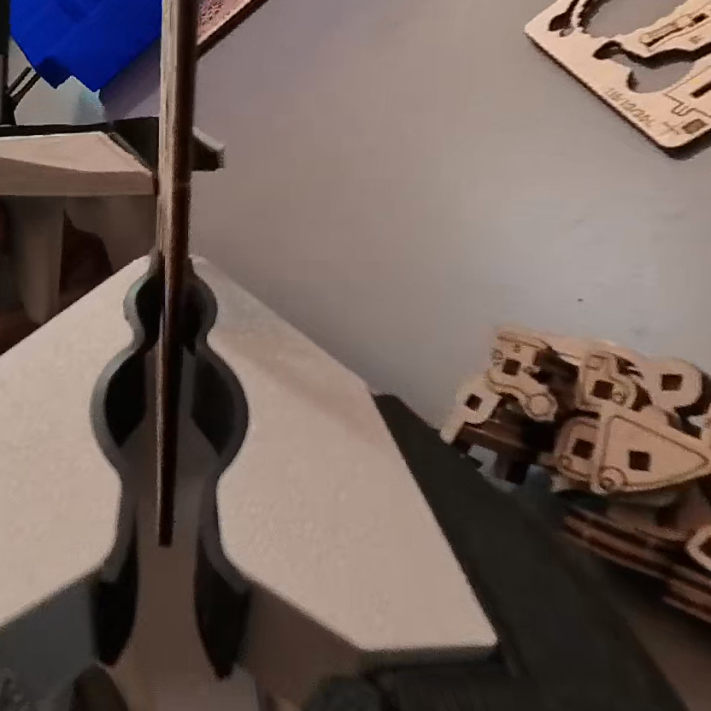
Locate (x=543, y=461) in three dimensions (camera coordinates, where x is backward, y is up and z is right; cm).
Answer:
(-15.6, -2.1, 3.4)

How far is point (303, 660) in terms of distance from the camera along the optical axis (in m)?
0.071

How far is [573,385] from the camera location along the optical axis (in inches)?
6.07

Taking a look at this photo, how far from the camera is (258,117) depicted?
35.0 centimetres

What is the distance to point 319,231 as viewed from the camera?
27.1 cm

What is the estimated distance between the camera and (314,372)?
101mm

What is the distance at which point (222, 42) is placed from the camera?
1.417ft

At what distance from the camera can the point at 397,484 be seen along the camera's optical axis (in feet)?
0.281

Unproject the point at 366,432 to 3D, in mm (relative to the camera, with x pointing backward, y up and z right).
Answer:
(-92, -10, 0)

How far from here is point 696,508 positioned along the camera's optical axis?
14.1cm

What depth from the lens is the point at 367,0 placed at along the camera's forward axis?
1.155 feet

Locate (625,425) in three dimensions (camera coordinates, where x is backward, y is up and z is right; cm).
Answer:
(-14.2, -1.2, 4.5)
